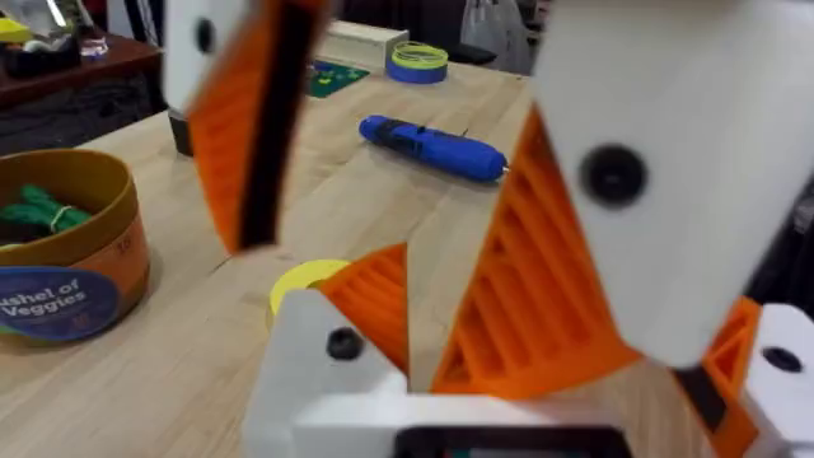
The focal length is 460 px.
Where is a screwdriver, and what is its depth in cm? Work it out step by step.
Pixel: (433, 145)
Edge pixels: (426, 166), (437, 129)
Apparent size = √((437 − 426)² + (166 − 129)²) = 39 px
Real size ≈ 4.7 cm
Depth = focal length × real size / apparent size = 460 × 4.7 / 39 = 55.4 cm
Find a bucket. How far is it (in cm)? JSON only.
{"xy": [64, 248], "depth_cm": 29.7}
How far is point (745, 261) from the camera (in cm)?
7.8
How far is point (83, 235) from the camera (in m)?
0.30
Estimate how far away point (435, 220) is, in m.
0.50
